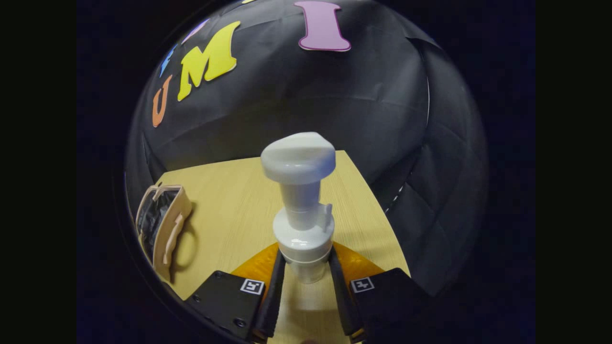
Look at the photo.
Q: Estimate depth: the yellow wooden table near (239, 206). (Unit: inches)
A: 14.5 in
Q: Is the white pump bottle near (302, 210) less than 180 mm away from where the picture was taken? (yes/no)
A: yes
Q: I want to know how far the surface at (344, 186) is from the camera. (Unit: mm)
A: 408 mm
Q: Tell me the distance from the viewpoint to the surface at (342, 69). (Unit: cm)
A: 40.9 cm
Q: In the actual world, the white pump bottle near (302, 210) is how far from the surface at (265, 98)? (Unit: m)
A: 0.577 m
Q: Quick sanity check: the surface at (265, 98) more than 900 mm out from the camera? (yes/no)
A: no
